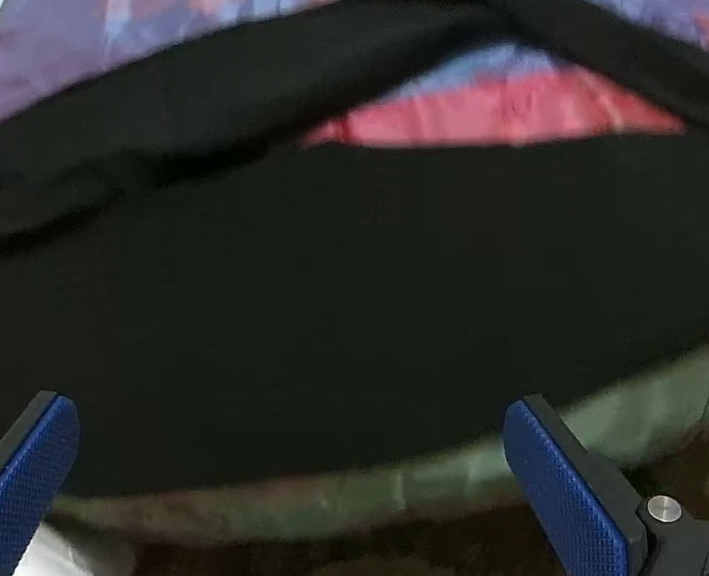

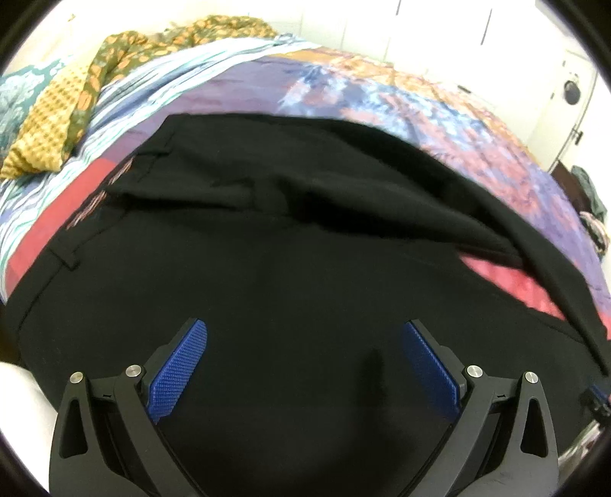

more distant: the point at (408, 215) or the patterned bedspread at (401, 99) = the patterned bedspread at (401, 99)
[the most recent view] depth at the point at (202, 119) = 265 mm
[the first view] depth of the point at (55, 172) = 353 mm
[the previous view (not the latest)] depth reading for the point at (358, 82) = 378 mm
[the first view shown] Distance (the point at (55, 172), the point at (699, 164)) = 500 mm
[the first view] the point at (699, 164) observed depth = 317 mm
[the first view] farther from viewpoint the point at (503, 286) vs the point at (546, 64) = the point at (546, 64)
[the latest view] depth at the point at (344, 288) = 143 mm
